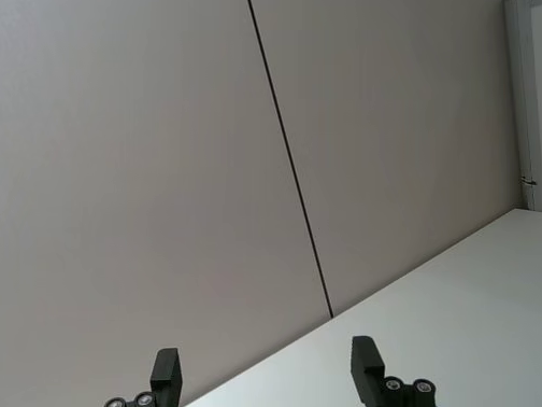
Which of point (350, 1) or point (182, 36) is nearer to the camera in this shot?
point (182, 36)

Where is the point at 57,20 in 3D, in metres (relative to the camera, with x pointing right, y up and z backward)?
(-0.207, 0.177, -0.401)

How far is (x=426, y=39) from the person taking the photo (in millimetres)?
627

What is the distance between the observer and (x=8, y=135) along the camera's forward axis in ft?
1.285

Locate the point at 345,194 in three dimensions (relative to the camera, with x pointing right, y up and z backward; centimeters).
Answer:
(10.4, 1.3, -60.3)

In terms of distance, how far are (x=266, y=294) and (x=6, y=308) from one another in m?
0.303

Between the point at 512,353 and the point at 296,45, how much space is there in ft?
1.403

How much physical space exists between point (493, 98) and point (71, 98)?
2.101ft

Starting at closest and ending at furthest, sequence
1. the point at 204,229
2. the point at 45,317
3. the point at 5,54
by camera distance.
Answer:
the point at 5,54 → the point at 45,317 → the point at 204,229

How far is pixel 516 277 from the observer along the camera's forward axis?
23.30 inches

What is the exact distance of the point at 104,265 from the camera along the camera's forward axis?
453 millimetres

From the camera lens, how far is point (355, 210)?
0.616m

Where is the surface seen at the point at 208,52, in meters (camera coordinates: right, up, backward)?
(-0.072, 0.171, -0.479)

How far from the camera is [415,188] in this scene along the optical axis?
0.666 m

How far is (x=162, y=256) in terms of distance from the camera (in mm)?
485

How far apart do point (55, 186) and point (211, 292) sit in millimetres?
219

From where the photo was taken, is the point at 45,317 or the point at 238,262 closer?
the point at 45,317

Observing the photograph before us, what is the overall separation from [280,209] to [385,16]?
0.299m

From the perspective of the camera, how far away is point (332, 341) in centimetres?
54.8

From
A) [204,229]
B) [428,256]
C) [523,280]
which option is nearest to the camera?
[204,229]

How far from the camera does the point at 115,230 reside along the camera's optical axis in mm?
454
